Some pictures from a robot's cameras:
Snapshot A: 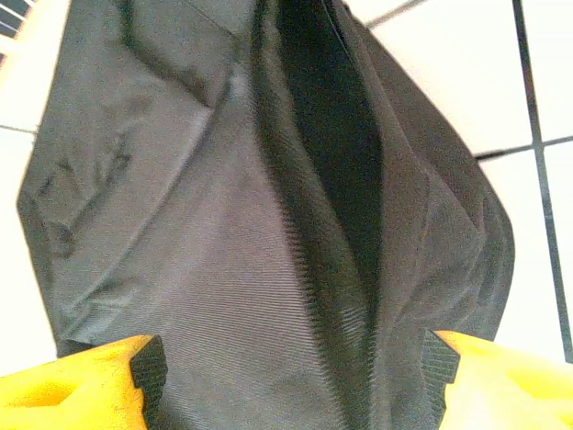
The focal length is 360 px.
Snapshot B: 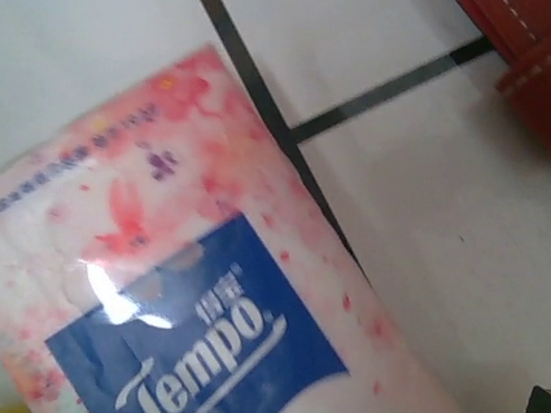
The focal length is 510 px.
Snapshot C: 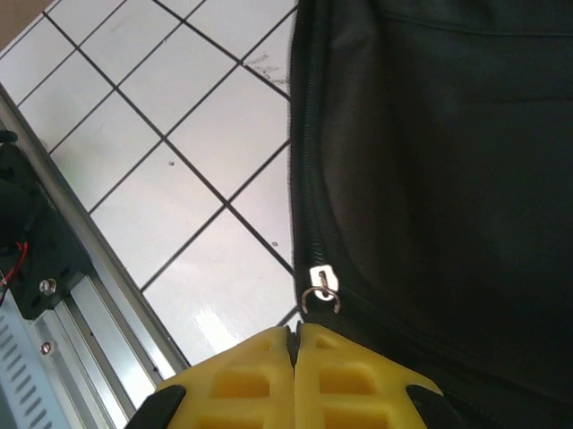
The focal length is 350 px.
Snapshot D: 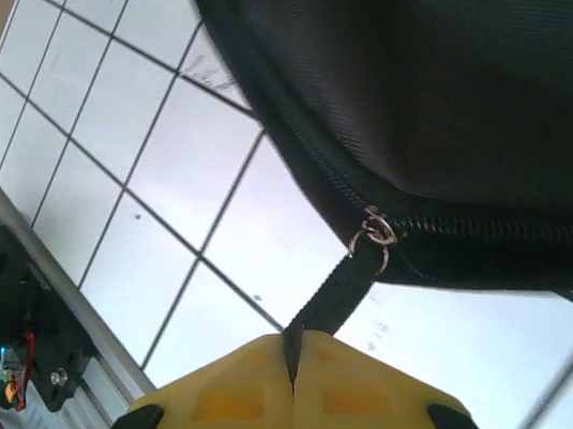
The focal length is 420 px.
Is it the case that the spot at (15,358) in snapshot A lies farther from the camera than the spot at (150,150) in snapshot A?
yes
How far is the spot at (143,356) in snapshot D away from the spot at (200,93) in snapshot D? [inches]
7.7 in
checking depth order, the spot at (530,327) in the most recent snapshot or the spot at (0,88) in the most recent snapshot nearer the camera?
the spot at (530,327) in the most recent snapshot
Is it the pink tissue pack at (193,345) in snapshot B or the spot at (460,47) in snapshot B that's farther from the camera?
the spot at (460,47) in snapshot B
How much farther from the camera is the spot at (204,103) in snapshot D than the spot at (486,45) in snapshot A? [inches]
4.5 in
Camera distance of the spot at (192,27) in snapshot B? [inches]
4.2 in
